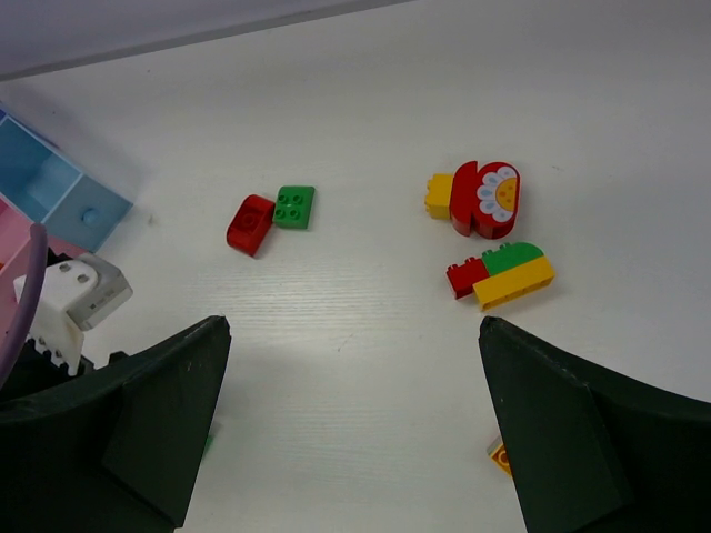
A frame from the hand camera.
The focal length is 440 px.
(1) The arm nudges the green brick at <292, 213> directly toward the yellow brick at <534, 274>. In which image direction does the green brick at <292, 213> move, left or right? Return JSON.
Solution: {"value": "right"}
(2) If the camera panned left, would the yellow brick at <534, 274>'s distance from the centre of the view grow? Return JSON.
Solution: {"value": "yes"}
